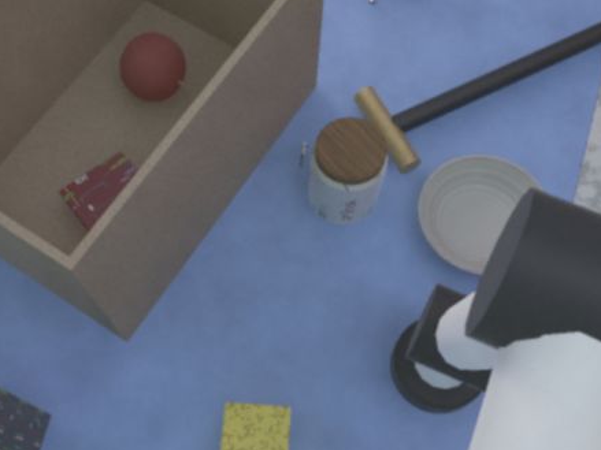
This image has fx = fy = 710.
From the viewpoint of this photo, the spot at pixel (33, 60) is 78.0 cm away.
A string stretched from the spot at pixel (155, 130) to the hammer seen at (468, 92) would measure 37.0 cm.
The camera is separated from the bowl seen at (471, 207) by 81.2 cm.
